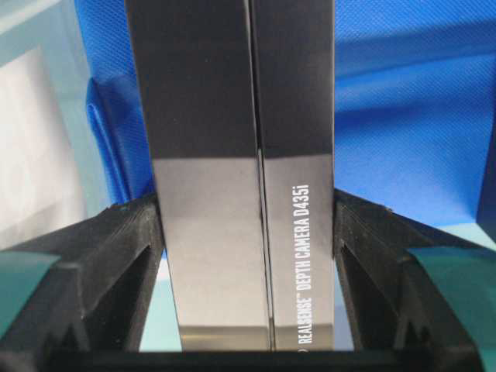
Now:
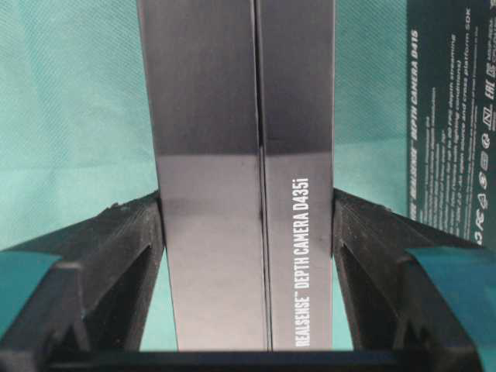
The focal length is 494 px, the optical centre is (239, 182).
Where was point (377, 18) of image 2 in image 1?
hidden
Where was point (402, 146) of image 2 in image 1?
out of view
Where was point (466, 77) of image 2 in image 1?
out of view
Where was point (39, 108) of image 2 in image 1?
out of view
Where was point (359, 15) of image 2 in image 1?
hidden
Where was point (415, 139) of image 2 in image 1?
out of view
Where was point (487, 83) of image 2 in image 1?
out of view
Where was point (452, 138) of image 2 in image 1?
out of view
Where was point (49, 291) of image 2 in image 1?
on the gripper
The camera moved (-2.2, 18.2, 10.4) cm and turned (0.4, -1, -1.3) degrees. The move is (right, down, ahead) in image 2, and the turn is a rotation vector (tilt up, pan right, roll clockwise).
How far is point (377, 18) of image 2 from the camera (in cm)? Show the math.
In image 1: hidden, so can't triangulate
Depth ≈ 22.6 cm
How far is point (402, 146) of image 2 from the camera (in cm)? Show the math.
In image 1: out of view, so can't triangulate
Depth ≈ 25.6 cm
